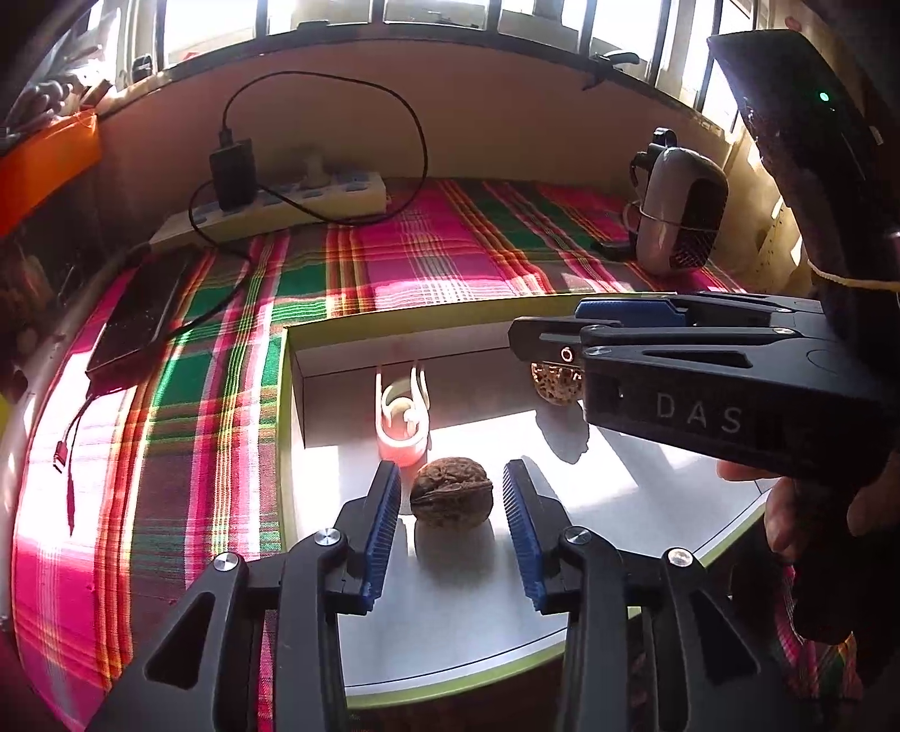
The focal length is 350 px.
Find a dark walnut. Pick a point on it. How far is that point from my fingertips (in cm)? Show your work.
Where the fingertips would meet: at (450, 473), depth ≈ 13.1 cm
Dark walnut: at (451, 493), depth ≈ 11.4 cm
Ahead = object depth - fingertip depth = 11.4 - 13.1 = -1.7 cm
Right of the fingertips ≈ 0.1 cm
Down from the fingertips ≈ 0.3 cm
Distance = √(ahead² + right² + down²) = √((-1.7)² + 0.1² + 0.3²) = 1.7 cm
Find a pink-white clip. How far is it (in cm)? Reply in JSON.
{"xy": [401, 419], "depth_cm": 13.9}
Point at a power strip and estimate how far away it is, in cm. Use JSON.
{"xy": [280, 205], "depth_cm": 26.7}
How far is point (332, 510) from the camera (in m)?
0.126
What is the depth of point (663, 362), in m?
0.064
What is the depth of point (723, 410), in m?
0.052
